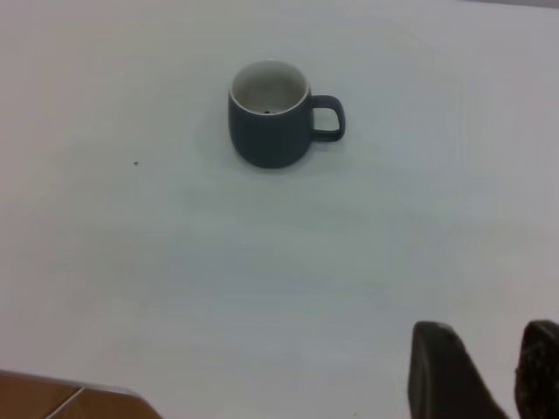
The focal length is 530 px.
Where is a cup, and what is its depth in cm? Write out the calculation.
Location: (272, 131)
Endpoints: (255, 63), (302, 154)
Apparent span = √((302 - 255)² + (154 - 63)²) = 102 px
True span ≈ 11.1 cm
Depth = focal length · true span / apparent span = 530 · 11.1 / 102 = 57.7 cm
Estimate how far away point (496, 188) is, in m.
0.564
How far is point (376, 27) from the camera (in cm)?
70.4
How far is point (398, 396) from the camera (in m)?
0.457
